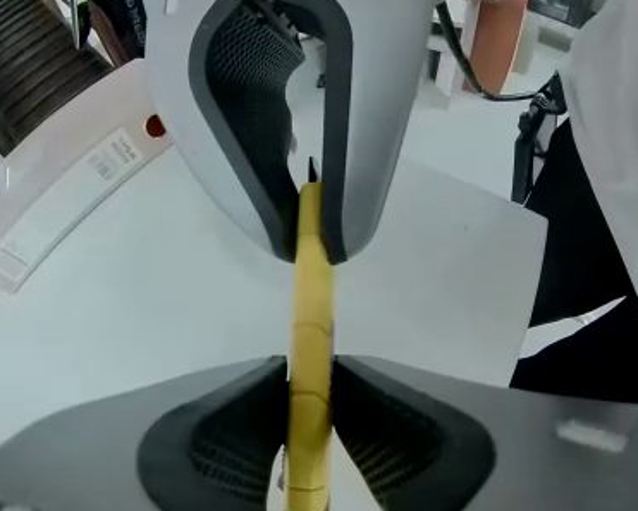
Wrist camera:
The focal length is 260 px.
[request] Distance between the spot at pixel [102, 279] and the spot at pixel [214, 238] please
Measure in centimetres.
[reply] 10.4 centimeters
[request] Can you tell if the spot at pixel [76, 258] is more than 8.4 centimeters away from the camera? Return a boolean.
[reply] true
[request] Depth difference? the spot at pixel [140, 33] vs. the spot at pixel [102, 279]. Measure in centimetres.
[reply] 92.3 centimeters
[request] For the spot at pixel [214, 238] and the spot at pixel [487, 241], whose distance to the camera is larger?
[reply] the spot at pixel [214, 238]
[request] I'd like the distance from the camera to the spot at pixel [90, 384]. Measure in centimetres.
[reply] 13.4 centimeters
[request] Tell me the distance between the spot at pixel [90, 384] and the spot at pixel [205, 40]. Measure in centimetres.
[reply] 21.9 centimeters
